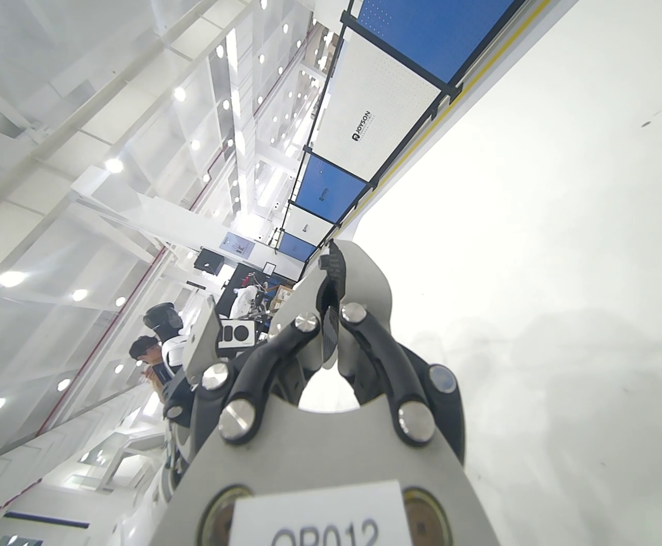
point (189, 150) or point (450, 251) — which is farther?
point (189, 150)

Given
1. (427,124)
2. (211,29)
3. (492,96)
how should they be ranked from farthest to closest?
(211,29) > (427,124) > (492,96)

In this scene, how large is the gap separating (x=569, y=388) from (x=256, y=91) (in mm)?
8495

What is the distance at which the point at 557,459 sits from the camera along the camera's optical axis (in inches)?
4.63

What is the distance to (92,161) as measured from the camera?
14.552 feet

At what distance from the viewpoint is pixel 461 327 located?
0.676 ft

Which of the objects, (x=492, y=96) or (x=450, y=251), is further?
(x=492, y=96)

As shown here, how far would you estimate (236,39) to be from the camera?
562.4 cm

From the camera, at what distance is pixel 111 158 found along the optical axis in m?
4.58

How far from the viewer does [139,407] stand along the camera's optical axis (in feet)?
19.79

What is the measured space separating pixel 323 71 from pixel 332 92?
20.878ft

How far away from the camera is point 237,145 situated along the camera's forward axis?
6.69 m

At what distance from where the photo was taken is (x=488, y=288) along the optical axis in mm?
198

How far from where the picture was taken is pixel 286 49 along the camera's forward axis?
6.87 meters

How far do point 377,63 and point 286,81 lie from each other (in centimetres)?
645.6

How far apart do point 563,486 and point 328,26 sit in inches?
380.69

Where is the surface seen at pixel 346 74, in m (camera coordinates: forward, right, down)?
(2.080, 0.106, -1.673)

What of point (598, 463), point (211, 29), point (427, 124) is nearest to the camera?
point (598, 463)

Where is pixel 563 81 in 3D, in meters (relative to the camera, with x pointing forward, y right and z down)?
(0.211, 0.208, -0.164)

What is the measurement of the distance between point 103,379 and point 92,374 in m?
0.53

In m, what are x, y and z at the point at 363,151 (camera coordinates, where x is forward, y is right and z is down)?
(2.709, 0.341, -1.273)

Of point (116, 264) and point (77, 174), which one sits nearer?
point (77, 174)

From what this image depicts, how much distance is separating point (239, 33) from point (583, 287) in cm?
821.6
